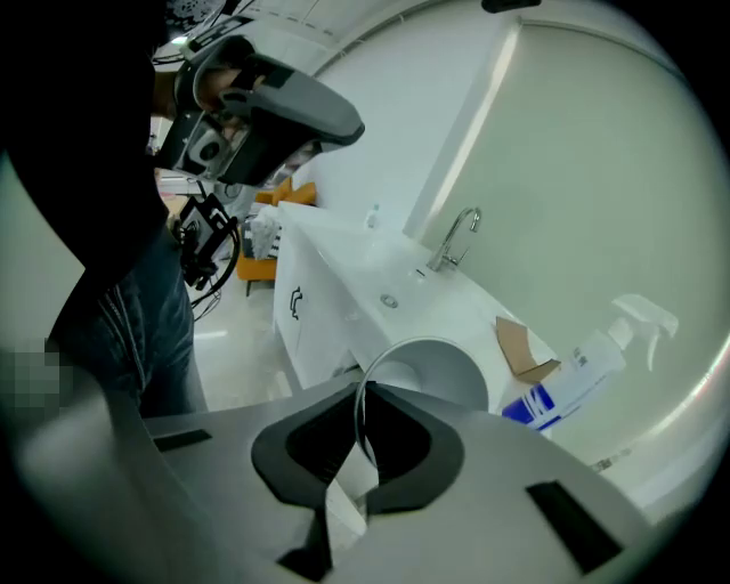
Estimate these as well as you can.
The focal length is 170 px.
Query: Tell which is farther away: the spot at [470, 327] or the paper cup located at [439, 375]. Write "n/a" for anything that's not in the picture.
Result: the spot at [470, 327]
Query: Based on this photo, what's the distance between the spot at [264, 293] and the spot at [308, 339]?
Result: approximately 897 mm
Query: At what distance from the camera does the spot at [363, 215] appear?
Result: approximately 987 mm
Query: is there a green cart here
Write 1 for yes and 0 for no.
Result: 0
